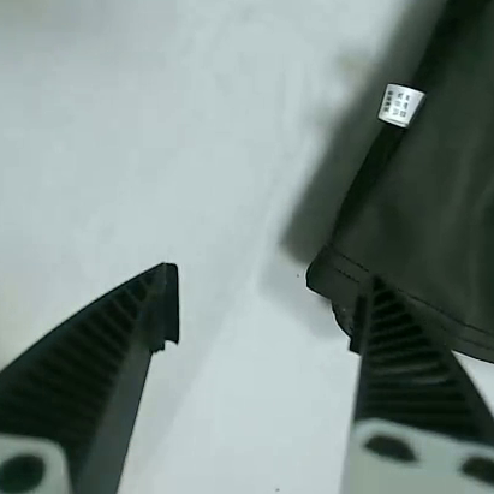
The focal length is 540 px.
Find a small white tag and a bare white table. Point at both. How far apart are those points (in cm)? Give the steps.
Small white tag: pixel (399, 105), depth ≈ 21.1 cm
Bare white table: pixel (29, 97), depth ≈ 21.8 cm
Gap in the image plane ≈ 14.6 cm
Depth gap = 21.8 − 21.1 = 0.7 cm
Distance = √(gap in the image plane² + depth gap²) = √(14.6² + 0.7²) = 14.6 cm
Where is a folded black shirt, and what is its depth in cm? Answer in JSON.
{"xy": [484, 207], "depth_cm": 23.8}
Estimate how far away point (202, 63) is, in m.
0.226
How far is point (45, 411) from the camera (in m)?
0.085
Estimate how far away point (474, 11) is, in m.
0.213
